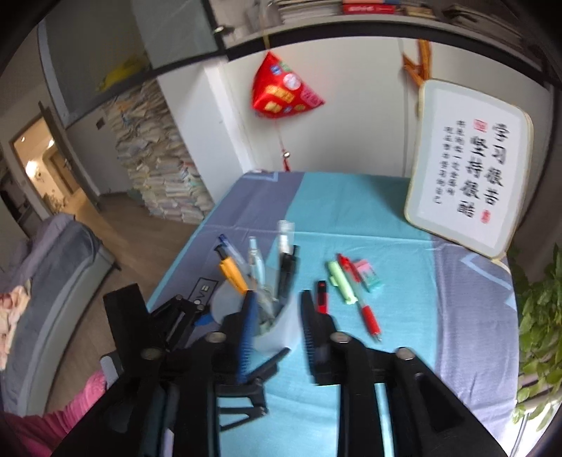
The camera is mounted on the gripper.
The green highlighter at (339, 281) is how far from the camera? Roughly is fine.
Answer: That's 263 mm.
Need the closer of the red pen at (362, 299) and the cup at (281, 330) to the camera.
Answer: Going with the cup.
Pick the nearer of point (222, 233) and point (156, 225).
Answer: point (222, 233)
Point (382, 210) — depth? Roughly is fine.
Answer: Around 338 mm.
